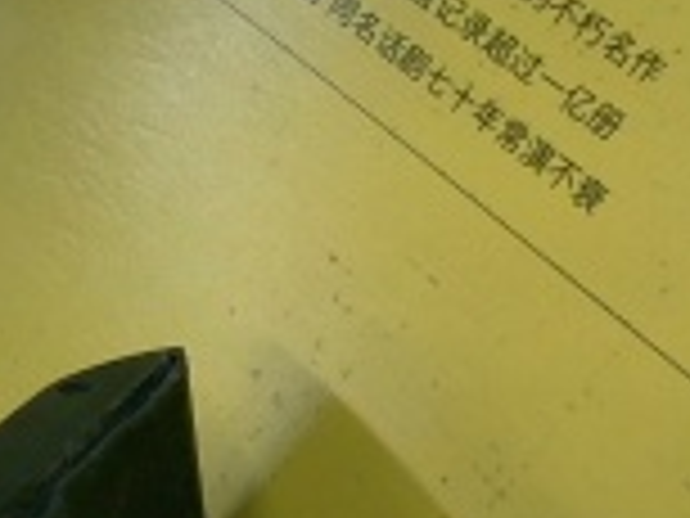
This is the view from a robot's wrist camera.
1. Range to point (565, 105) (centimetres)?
around 10.9 cm
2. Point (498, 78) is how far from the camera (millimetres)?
around 115 mm
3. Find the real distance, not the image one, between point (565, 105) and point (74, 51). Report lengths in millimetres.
around 85 mm
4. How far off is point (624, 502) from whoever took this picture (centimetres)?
around 9.4 cm
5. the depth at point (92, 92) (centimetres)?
around 15.8 cm
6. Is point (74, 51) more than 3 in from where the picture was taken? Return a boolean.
true
